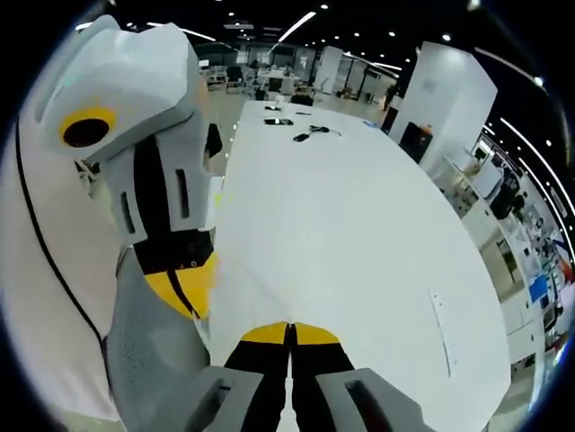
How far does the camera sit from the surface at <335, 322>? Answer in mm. 352 millimetres
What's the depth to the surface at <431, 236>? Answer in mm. 590 millimetres
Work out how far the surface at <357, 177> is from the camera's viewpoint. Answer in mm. 711 millimetres
